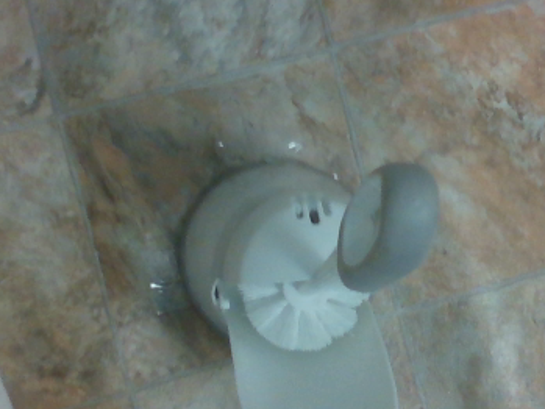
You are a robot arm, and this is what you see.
The surface at 194,359 and the surface at 502,241 are 23.8 cm apart.
Of the surface at 249,222 and the surface at 502,241, the more distant from the viewpoint is the surface at 502,241.
The real-world distance between the surface at 383,17 and the surface at 249,222 is approximately 23.0 cm.
From the viewpoint of this photo, the surface at 194,359 is 67.1 cm away.
Relative to the camera, the surface at 464,380 sits at a depth of 68.8 cm.
The distance from the camera to the surface at 489,398 is 69.0 cm.
As the crow flies, the surface at 464,380 to the surface at 489,398 is 2.3 cm.
